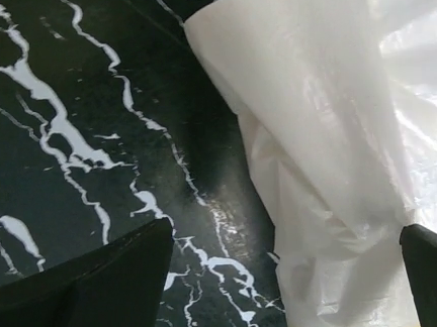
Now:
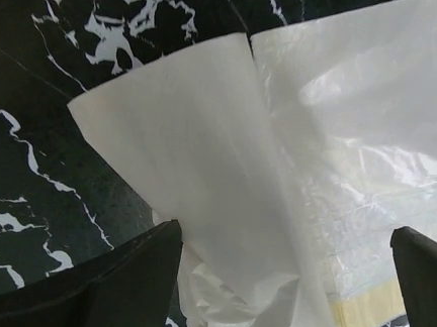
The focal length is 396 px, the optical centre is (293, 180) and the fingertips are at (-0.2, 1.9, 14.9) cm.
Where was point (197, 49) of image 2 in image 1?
out of view
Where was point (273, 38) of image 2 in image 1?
out of view
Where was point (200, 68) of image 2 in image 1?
out of view
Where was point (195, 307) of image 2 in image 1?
[302, 242]
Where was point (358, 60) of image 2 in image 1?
out of view
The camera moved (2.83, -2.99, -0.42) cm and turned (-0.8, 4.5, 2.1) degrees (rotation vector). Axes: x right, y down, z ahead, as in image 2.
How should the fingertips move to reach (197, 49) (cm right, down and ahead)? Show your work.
In image 1: out of view, so can't triangulate
Depth ~ 13.8 cm
Right of the camera = (x - centre x) * depth / focal length = (197 - 293) * 13.8 / 396 = -3.3 cm
Down from the camera = (y - centre y) * depth / focal length = (49 - 180) * 13.8 / 396 = -4.6 cm
From the fingertips = (right, down, depth) - fingertips = (-3.3, -4.6, 13.8) - (-0.2, 1.9, 14.9) = (-3.1, -6.5, -1.1) cm
Between the fingers? no
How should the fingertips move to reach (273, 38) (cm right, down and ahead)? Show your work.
In image 1: out of view, so can't triangulate
Depth ~ 18.3 cm
Right of the camera = (x - centre x) * depth / focal length = (273 - 293) * 18.3 / 396 = -0.9 cm
Down from the camera = (y - centre y) * depth / focal length = (38 - 180) * 18.3 / 396 = -6.6 cm
From the fingertips = (right, down, depth) - fingertips = (-0.9, -6.6, 18.3) - (-0.2, 1.9, 14.9) = (-0.7, -8.5, 3.4) cm
Between the fingers? no
